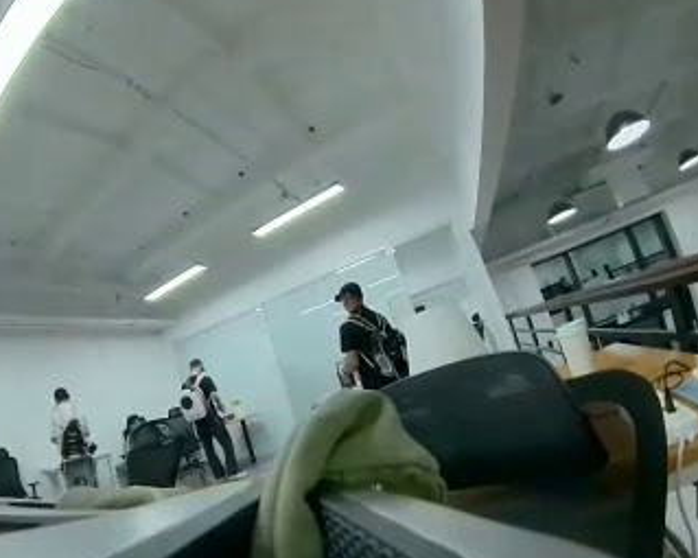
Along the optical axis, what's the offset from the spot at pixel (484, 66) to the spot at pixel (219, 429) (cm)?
218

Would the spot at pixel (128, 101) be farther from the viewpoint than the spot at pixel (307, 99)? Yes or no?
No.

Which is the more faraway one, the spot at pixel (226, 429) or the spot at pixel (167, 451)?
spot at pixel (226, 429)

